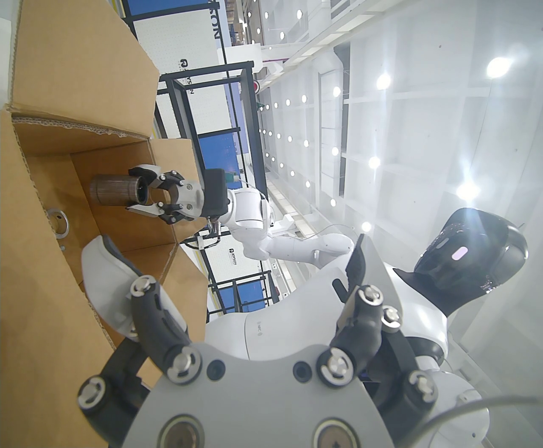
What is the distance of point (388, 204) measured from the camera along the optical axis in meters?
4.981

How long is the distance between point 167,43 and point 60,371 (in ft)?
10.335

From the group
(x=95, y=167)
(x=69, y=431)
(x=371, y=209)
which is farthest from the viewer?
(x=371, y=209)

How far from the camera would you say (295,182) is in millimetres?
8260

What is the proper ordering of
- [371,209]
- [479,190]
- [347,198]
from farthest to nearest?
[347,198] → [371,209] → [479,190]

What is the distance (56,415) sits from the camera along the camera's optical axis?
93 millimetres

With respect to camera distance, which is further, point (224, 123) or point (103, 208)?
point (224, 123)

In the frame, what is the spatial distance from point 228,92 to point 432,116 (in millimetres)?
3929

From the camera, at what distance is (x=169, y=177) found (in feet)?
1.159

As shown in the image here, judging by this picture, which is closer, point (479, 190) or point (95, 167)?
point (95, 167)

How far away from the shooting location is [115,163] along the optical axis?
0.399m

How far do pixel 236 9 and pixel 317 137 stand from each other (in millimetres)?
4795

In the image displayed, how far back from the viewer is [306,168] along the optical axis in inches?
297.17

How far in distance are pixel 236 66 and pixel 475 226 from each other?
0.928m

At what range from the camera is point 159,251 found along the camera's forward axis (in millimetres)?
427

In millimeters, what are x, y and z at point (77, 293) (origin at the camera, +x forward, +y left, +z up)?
(146, 138, -50)

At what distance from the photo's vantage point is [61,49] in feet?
0.447

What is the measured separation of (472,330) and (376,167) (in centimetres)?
379.2

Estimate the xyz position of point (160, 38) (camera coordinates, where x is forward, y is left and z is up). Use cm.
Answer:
(214.1, 112.2, 214.1)

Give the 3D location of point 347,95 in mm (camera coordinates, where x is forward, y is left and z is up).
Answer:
(5370, -2399, 3621)

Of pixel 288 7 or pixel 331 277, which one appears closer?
pixel 331 277

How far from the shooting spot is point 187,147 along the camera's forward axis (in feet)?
1.630

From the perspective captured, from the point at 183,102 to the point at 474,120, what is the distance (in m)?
4.870
